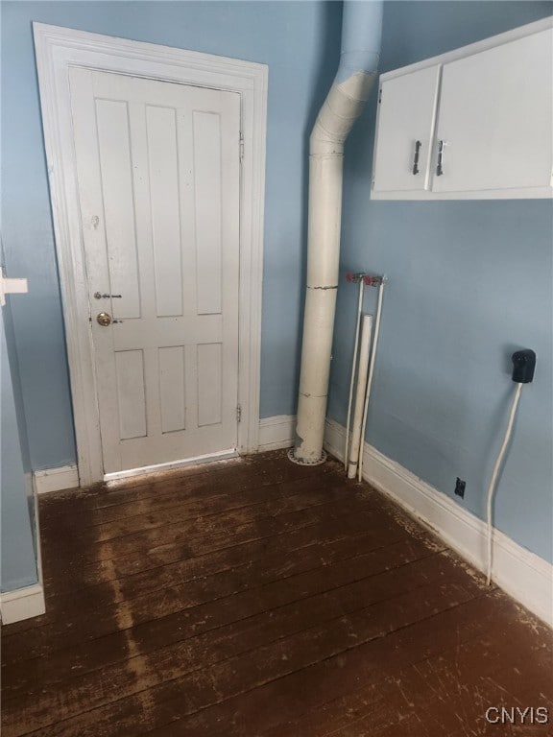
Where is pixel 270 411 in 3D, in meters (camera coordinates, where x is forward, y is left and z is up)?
(3.03, 0.04, -0.27)

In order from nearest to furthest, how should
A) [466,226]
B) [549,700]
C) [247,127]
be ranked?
[549,700]
[466,226]
[247,127]

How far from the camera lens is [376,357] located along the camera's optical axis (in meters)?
2.59

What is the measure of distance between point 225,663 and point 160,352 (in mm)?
1524

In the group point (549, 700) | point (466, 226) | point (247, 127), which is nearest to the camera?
point (549, 700)

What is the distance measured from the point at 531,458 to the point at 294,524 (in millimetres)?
1109

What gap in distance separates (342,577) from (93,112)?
90.7 inches

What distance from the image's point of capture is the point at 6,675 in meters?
1.55

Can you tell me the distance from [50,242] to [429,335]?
1.80 meters

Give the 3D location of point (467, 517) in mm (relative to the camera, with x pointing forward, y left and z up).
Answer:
(2125, -843, -660)

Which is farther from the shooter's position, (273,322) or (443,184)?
(273,322)

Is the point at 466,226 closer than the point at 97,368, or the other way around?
the point at 466,226

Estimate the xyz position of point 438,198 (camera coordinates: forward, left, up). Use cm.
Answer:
(185, -62, 66)

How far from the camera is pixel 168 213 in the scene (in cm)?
242

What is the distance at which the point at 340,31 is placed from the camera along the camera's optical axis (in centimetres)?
251

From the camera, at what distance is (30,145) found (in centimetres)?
206

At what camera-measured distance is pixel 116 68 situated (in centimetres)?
214

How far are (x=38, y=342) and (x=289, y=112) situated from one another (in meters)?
1.74

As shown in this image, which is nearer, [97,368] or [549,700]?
[549,700]

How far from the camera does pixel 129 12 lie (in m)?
2.10

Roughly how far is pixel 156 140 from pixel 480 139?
146 centimetres

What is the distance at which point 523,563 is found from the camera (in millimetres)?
1890

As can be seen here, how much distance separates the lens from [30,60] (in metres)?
1.99
